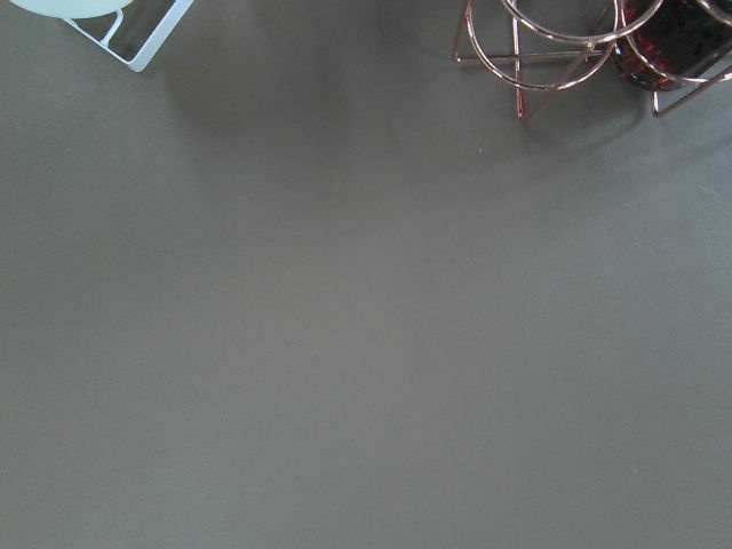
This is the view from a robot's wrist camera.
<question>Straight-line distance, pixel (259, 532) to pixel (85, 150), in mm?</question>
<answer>288 millimeters</answer>
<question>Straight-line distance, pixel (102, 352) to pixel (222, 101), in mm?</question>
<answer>192 millimeters</answer>
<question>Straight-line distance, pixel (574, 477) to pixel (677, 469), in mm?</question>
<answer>67 millimeters</answer>
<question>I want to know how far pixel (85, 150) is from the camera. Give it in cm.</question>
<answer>36.9 centimeters</answer>
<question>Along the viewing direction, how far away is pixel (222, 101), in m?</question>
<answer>0.367 meters</answer>
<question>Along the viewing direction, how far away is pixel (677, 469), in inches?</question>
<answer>13.7 inches</answer>
